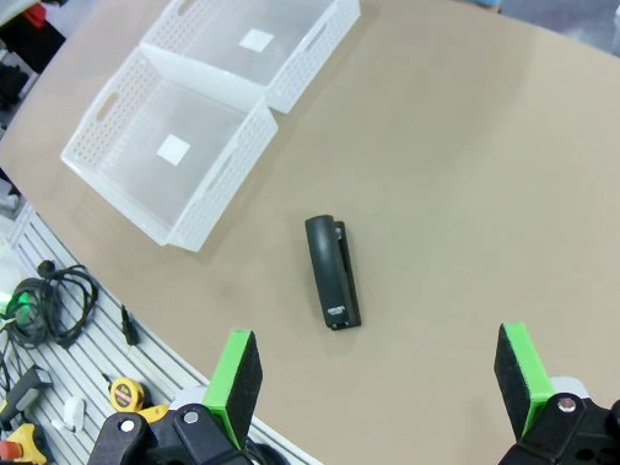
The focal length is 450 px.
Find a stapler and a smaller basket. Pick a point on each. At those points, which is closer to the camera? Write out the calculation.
Stapler: at (332, 271), depth ≈ 43.9 cm
Smaller basket: at (300, 19), depth ≈ 63.3 cm
Depths: 43.9 < 63.3
Closer: stapler
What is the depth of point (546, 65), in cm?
52.0
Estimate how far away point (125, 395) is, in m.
0.584
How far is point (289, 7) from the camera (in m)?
0.648
